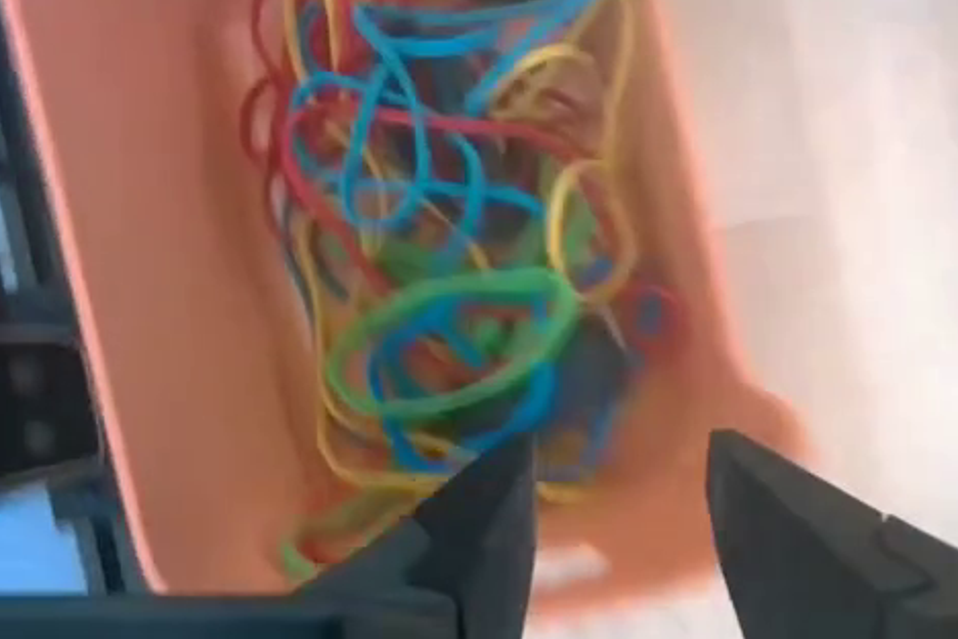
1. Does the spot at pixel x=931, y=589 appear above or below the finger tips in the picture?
Below.
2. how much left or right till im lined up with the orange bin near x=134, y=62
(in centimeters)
Left 11.2 cm.
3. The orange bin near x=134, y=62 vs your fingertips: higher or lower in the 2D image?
Higher.
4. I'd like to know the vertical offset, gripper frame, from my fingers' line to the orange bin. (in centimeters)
Up 6.6 cm.
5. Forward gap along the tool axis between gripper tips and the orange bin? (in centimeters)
~8.2 cm.
